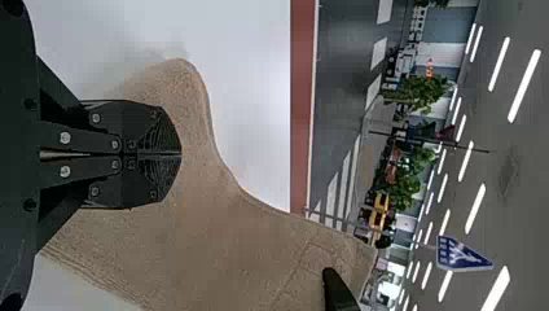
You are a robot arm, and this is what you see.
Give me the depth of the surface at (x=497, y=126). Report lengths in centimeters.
589.4 cm.
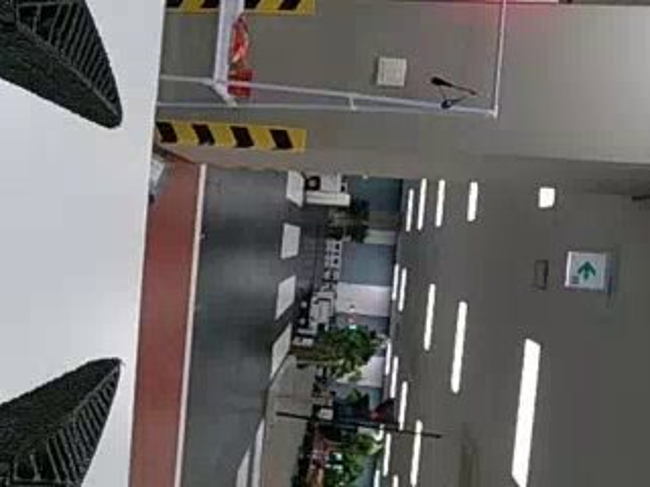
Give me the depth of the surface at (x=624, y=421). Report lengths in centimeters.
263.7 cm.
